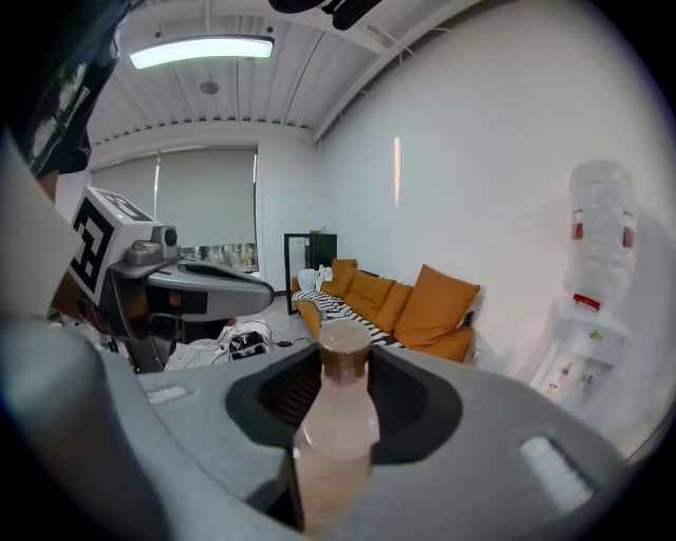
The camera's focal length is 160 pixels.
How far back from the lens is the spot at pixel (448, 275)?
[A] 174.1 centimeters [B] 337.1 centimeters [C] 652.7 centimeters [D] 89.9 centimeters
[D]
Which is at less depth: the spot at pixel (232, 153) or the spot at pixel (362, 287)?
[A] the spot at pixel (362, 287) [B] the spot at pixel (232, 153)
[A]
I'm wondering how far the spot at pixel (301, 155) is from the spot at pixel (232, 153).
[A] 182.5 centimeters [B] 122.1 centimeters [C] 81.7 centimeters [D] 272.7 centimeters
[B]
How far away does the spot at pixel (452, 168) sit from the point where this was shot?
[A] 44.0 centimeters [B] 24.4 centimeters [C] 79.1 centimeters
[C]
